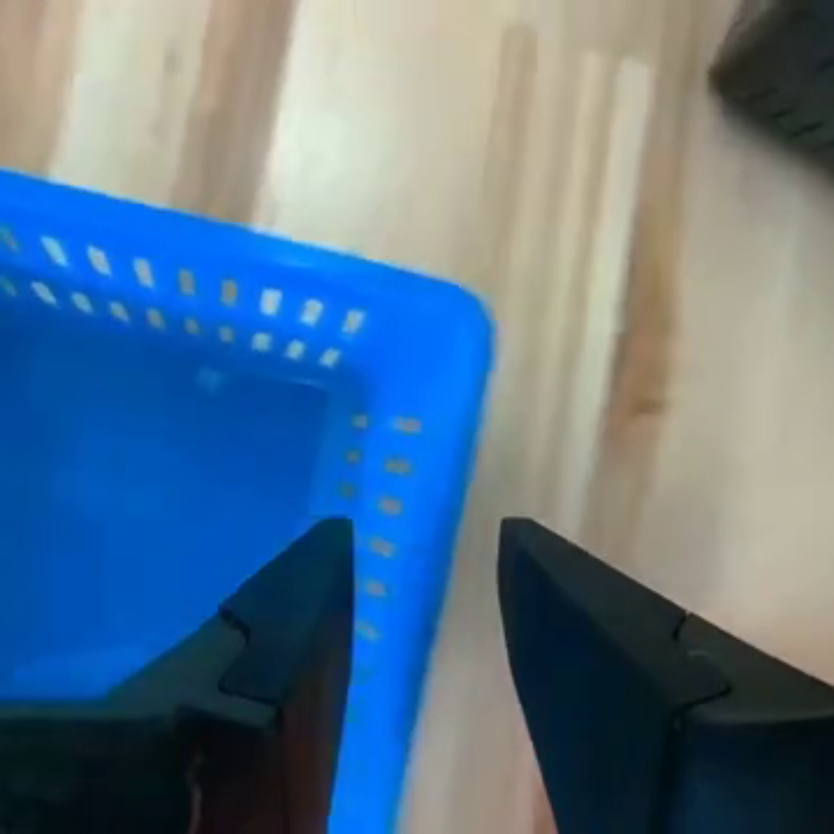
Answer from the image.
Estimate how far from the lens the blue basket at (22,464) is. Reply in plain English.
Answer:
16.0 centimetres from the camera.
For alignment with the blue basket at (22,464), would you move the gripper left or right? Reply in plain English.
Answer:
Hmm, left.
